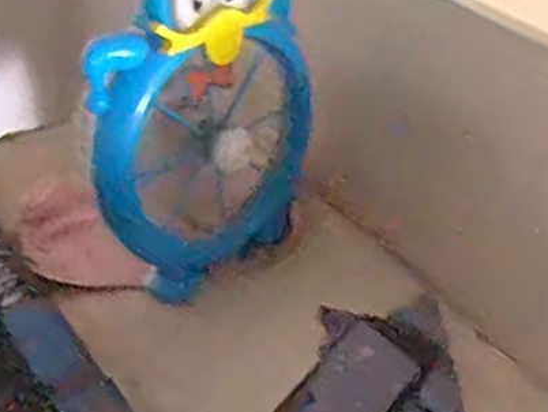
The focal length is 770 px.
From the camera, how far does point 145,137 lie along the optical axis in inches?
24.85

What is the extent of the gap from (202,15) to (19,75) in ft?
2.672

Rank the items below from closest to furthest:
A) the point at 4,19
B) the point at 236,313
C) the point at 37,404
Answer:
the point at 37,404 < the point at 236,313 < the point at 4,19

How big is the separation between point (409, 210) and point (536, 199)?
12.3 centimetres

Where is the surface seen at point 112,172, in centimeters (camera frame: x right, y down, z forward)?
(-13.0, -2.6, 62.6)

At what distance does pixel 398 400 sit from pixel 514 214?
243mm

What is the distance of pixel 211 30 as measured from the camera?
60.6 cm

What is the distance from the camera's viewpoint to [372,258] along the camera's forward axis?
0.769m

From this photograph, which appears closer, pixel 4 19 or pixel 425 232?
pixel 425 232

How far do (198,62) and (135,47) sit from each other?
60mm

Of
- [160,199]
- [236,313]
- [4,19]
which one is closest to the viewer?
[160,199]

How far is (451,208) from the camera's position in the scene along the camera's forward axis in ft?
2.528

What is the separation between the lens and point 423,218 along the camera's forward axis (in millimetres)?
777

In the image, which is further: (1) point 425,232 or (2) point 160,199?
(1) point 425,232

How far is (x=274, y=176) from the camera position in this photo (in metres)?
0.751

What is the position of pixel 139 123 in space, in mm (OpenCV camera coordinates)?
(-107, -65, 618)

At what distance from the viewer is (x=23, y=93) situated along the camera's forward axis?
1350 millimetres

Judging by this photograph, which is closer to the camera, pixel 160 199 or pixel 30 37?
pixel 160 199

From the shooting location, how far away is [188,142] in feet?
2.208

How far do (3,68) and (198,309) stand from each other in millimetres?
732

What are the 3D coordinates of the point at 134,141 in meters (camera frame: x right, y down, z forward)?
(-0.112, -0.051, 0.622)

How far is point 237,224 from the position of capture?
0.753 metres

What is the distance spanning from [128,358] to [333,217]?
247mm
